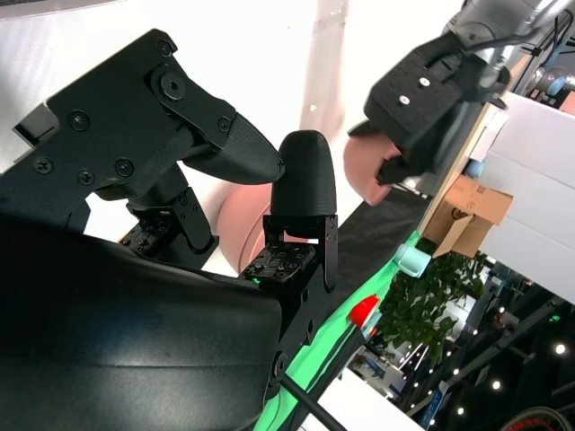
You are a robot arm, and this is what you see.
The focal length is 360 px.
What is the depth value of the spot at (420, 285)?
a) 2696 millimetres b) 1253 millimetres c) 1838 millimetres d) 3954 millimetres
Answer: d)
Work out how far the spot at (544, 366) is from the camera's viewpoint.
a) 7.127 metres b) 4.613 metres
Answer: b)
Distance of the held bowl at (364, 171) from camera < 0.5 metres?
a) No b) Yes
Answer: b)
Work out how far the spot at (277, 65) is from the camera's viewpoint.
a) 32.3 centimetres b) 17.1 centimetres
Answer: a)
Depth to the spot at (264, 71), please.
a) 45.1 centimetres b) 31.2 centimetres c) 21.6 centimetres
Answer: b)
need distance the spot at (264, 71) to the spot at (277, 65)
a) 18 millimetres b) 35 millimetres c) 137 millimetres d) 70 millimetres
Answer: a)
